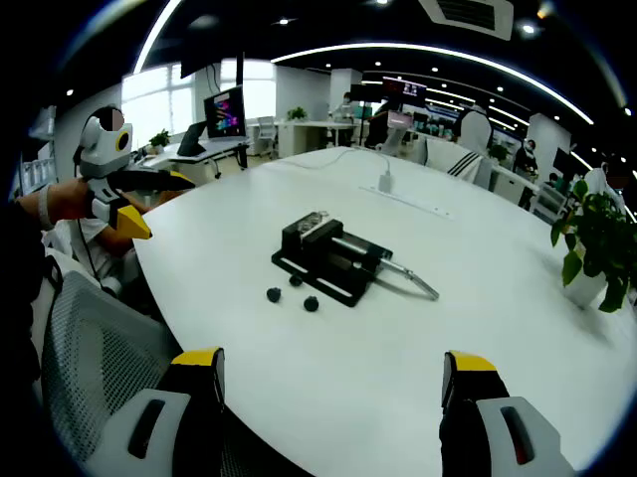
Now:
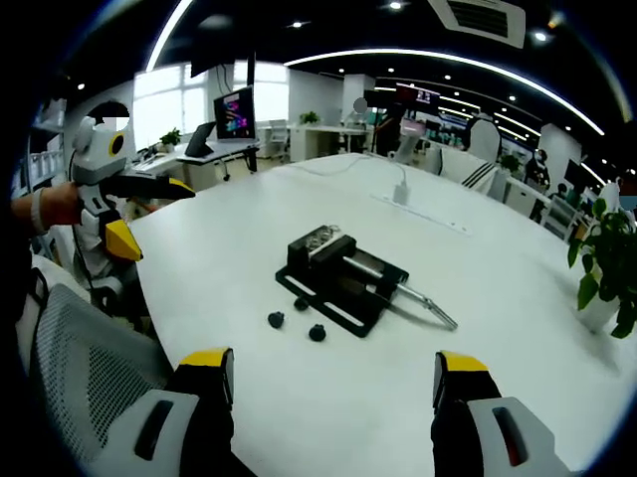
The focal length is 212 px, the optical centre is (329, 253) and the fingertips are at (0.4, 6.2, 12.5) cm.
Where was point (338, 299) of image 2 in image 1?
[329, 275]
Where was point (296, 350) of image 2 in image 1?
[292, 320]
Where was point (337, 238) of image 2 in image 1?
[326, 221]
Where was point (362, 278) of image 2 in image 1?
[349, 256]
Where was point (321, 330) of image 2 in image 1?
[315, 301]
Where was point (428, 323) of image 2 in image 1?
[411, 294]
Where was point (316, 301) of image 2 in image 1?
[308, 278]
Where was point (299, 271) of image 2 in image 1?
[292, 253]
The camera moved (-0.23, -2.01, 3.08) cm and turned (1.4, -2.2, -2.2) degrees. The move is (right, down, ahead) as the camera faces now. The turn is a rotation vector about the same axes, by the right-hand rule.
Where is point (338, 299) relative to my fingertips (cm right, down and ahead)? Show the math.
Match in image 1: (329, 275)
Lens distortion: small
Corrected for the turn = (329, 275) rotated by (-1.4, 2.2, 2.2) degrees = (336, 280)
Disparity in y = 280 - 299 = -19 px
Pixels from centre = 280 - 253 = 27 px
Depth = (focal length × move down - pixels from centre × move ahead) / disparity = (212 × (-2.01) - 27 × 3.08) / (-19) = (-426.12 - 83.16) / (-19) = -509.28 / (-19) = 26.8 cm
Right of the camera ≈ 1.2 cm
Down from the camera ≈ 6.0 cm
Offset = (right, down, depth) - fingertips = (1.2, 6.0, 26.8) - (0.4, 6.2, 12.5) = (0.8, -0.2, 14.3) cm
Between the fingers? no
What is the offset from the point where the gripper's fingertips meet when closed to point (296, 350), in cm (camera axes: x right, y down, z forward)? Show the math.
Match in image 1: (292, 320)
Lens distortion: too large to triangulate
Depth ≈ 20.7 cm
Right of the camera ≈ -3.6 cm
Down from the camera ≈ 10.4 cm
Offset = (right, down, depth) - fingertips = (-3.6, 10.4, 20.7) - (0.4, 6.2, 12.5) = (-4.0, 4.2, 8.2) cm
Between the fingers? no
